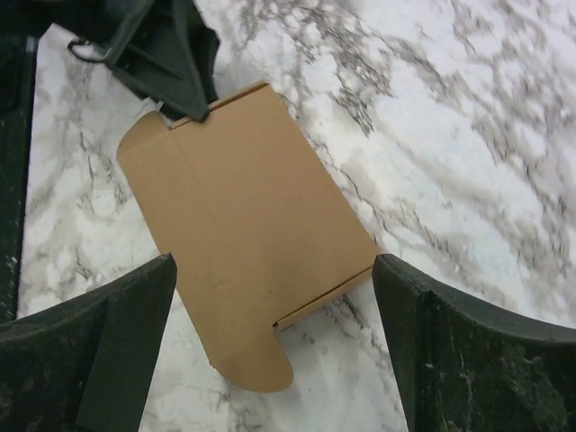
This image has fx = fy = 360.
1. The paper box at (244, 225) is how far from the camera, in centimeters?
26.1
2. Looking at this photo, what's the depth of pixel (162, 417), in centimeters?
28.0
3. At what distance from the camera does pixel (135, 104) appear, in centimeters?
42.3
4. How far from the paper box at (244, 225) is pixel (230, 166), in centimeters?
4.8
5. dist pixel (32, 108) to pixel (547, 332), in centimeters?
57.5
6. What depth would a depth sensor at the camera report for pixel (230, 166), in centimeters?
27.4
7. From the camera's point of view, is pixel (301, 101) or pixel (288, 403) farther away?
pixel (301, 101)
